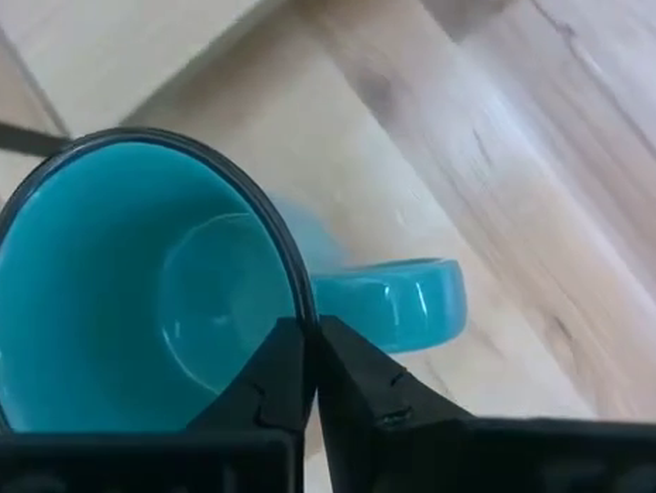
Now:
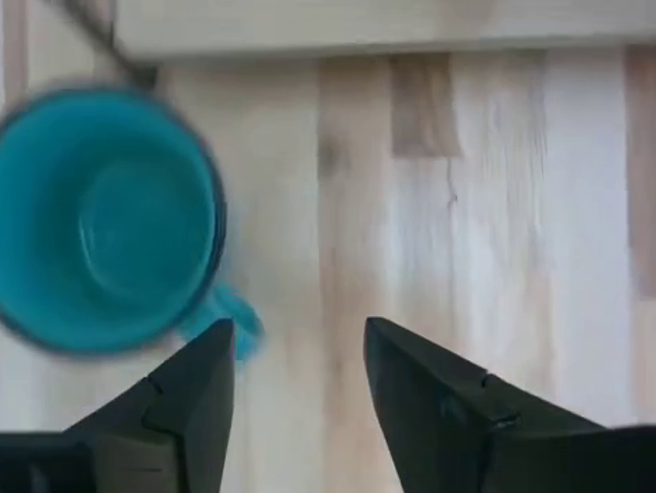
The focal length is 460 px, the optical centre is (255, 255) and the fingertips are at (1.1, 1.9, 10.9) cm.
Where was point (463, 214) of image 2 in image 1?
[595, 42]
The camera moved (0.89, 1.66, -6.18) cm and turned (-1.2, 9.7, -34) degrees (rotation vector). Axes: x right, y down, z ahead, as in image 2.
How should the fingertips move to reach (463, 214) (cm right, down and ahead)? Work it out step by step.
Same point in image 1: (595, 42)
Lens distortion: small
Corrected for the turn = (595, 42) rotated by (1.2, -9.7, 34) degrees = (546, 238)
Shift in x = 546 - 463 = 83 px
Pixels from centre = 546 - 255 = 291 px
Depth = (focal length * move right - pixels from centre * move ahead) / shift = (460 * 0.89 - 291 * (-6.18)) / 83 = (409.4 - (-1798.38)) / 83 = 2207.78 / 83 = 26.6 cm
Right of the camera = (x - centre x) * depth / focal length = (463 - 255) * 26.6 / 460 = 12.0 cm
Down from the camera = (y - centre y) * depth / focal length = (214 - 255) * 26.6 / 460 = -2.4 cm
Offset = (right, down, depth) - fingertips = (12.0, -2.4, 26.6) - (1.1, 1.9, 10.9) = (10.9, -4.3, 15.7) cm
If I closed now, would that point be between the fingertips? no
